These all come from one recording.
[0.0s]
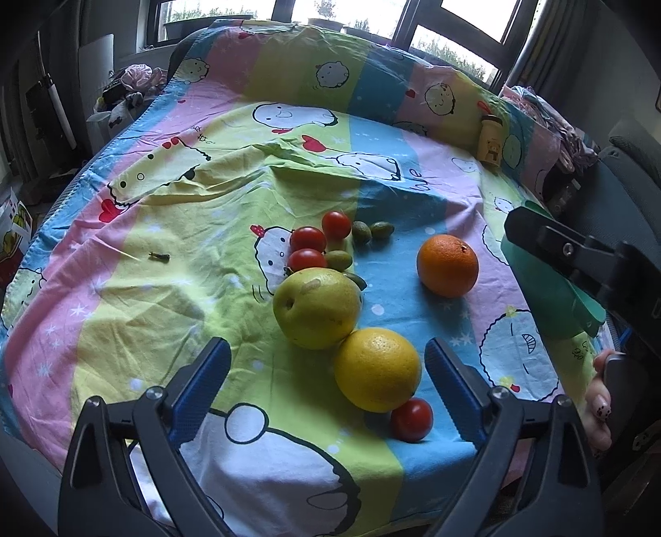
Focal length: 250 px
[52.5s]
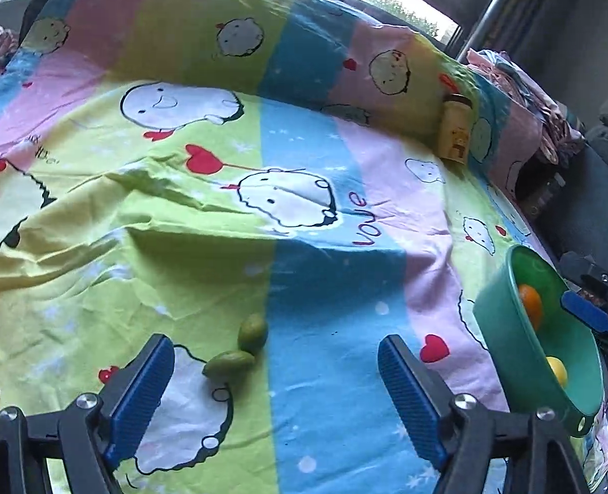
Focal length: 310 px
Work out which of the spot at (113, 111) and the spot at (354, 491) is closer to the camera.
The spot at (354, 491).
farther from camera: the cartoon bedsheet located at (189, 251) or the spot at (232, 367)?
The cartoon bedsheet located at (189, 251).
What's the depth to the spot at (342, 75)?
0.473 m.
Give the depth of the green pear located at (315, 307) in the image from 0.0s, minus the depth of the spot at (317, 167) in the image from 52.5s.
-0.196 m.
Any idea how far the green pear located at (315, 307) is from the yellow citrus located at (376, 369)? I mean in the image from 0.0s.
0.049 m.
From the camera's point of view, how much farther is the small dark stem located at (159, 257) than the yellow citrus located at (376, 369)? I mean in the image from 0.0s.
0.062 m.
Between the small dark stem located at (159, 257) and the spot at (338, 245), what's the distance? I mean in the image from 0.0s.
0.173 m.
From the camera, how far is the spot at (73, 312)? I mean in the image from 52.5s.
0.139 m.
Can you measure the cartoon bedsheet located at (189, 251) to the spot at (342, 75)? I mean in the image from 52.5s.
0.436 m.
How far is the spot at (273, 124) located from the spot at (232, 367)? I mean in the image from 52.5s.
0.323 m.
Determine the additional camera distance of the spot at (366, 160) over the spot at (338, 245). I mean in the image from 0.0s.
0.085 m.
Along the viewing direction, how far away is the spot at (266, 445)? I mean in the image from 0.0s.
0.109 m.
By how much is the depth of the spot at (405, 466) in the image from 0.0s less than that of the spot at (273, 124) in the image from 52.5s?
0.280 m.
